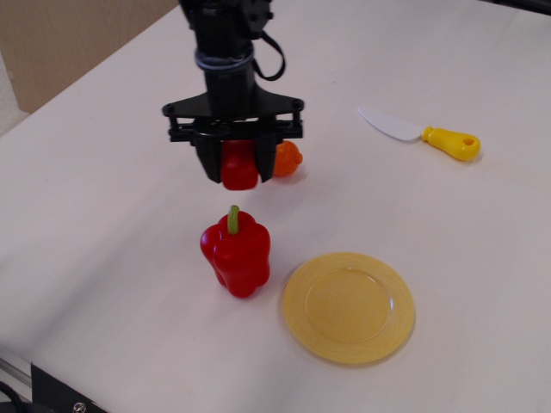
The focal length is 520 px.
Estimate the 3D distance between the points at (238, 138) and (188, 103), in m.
0.044
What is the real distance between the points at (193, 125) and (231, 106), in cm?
3.9
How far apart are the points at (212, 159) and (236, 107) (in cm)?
5.2
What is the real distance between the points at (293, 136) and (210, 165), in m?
0.068
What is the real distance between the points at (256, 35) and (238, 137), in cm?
8.5
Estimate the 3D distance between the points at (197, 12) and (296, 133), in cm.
11.4
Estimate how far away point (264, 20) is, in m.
0.340
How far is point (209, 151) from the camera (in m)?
0.394
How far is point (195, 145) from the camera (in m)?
0.390
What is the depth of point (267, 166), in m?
0.402
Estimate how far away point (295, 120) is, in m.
0.382
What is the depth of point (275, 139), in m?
0.382
